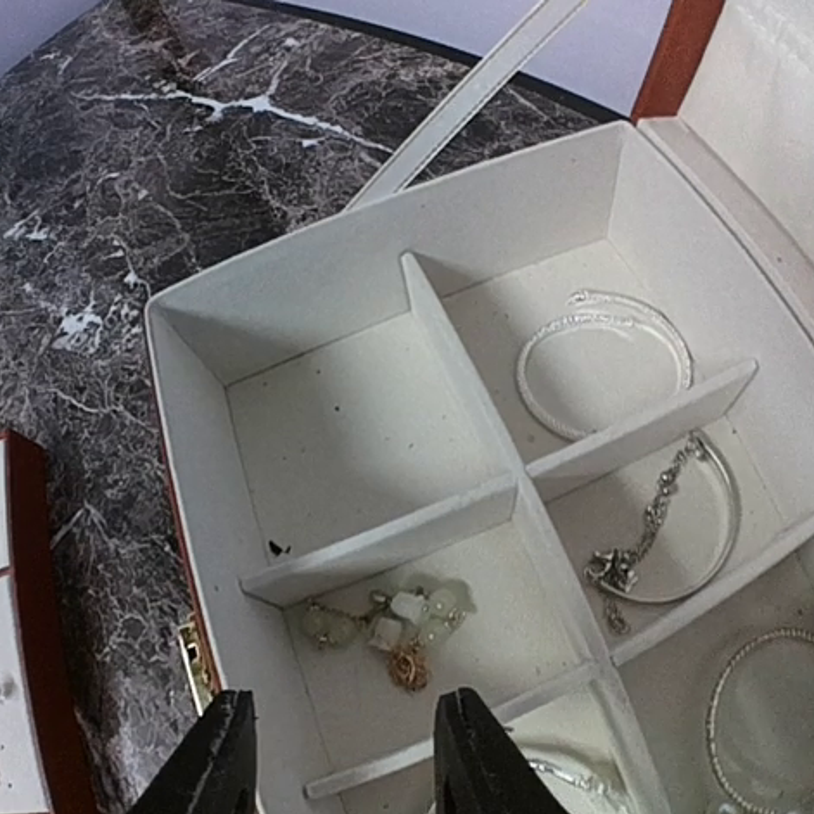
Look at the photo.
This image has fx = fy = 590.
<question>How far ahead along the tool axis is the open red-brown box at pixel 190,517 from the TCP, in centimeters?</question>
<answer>Around 5.4 cm</answer>
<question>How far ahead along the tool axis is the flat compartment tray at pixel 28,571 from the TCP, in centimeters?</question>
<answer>Around 9.0 cm</answer>
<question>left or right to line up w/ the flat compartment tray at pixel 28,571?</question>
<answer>Left</answer>
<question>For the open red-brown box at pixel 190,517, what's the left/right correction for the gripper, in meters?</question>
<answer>Left 0.038 m</answer>
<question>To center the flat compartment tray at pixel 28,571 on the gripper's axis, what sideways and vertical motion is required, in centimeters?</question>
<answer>Left 11.9 cm, down 5.0 cm</answer>
